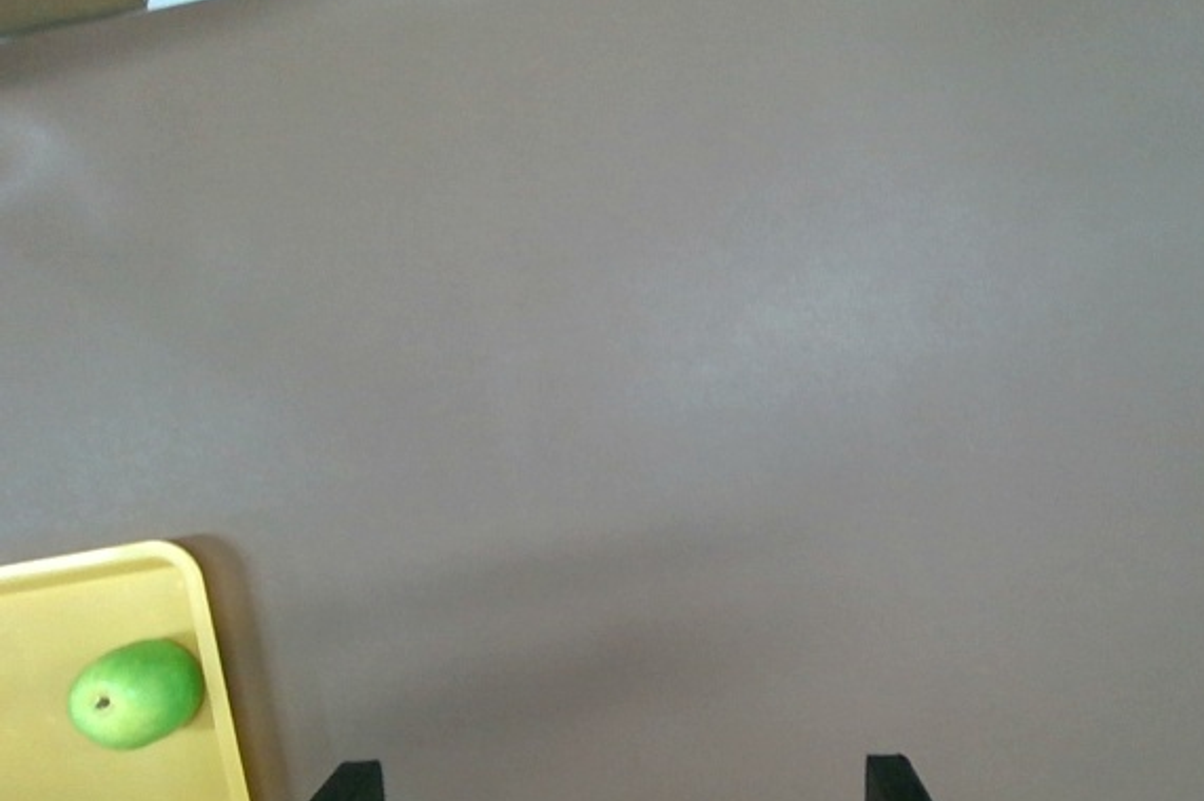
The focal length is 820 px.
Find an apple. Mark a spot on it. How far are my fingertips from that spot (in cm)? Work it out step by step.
Where the fingertips would meet: pixel (626, 772), depth: about 16.4 cm
Apple: pixel (133, 694), depth: about 58.9 cm
Ahead = object depth - fingertip depth = 58.9 - 16.4 = 42.5 cm
Right of the fingertips: about -38.7 cm
Down from the fingertips: about 10.0 cm
Total distance = sqrt(ahead^2 + right^2 + down^2) = sqrt(42.5^2 + (-38.7)^2 + 10.0^2) = 58.3 cm
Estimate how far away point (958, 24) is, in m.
0.60
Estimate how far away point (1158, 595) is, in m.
0.63
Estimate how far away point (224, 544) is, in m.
0.65
